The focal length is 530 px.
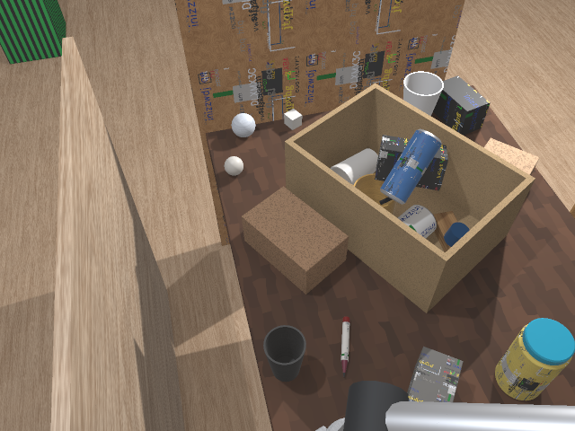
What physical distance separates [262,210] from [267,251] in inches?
3.16

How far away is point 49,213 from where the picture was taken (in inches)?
79.49

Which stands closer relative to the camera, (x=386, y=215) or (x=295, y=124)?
(x=386, y=215)

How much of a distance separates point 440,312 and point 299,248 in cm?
28.4

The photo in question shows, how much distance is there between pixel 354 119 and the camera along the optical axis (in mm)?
1138

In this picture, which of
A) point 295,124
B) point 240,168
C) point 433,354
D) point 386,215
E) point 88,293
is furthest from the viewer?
point 295,124

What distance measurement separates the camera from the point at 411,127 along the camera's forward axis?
1103mm

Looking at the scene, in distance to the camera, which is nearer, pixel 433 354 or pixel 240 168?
pixel 433 354

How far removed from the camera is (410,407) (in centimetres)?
45.7

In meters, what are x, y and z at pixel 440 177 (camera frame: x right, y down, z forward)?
(0.289, -0.072, 1.006)

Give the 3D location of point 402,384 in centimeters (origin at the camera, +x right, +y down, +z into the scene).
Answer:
(19.2, 28.4, 89.4)

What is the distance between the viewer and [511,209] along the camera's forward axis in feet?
3.169

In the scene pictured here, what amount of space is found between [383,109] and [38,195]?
1.511 metres

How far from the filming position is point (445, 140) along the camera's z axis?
105.3 cm

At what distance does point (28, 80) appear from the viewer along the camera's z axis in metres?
2.540

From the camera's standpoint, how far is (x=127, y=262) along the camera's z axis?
3.706ft

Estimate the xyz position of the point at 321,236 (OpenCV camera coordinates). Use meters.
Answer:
(0.063, 0.039, 0.991)

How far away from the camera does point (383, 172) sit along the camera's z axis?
102.4 centimetres

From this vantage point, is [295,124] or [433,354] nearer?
[433,354]

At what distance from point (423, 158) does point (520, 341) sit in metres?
0.347

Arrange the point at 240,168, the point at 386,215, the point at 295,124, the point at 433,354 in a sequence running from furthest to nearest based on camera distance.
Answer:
1. the point at 295,124
2. the point at 240,168
3. the point at 386,215
4. the point at 433,354

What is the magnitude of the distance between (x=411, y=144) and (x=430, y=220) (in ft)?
0.541

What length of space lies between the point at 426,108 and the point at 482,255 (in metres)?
0.398
